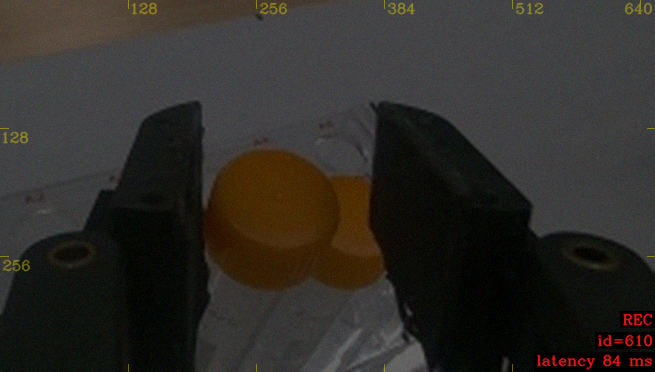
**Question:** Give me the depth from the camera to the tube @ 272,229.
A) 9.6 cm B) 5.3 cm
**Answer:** A

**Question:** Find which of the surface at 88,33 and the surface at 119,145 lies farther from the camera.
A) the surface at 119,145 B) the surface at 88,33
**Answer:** B

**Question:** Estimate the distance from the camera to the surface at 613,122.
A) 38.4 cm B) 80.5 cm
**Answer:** A

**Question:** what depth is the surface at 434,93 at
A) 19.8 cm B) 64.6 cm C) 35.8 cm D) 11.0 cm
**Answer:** C

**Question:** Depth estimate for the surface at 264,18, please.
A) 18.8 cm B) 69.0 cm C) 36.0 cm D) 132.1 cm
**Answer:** C

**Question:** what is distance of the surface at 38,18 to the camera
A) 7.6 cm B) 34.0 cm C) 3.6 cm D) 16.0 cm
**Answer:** B

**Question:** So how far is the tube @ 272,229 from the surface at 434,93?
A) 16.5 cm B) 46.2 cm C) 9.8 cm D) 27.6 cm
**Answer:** D

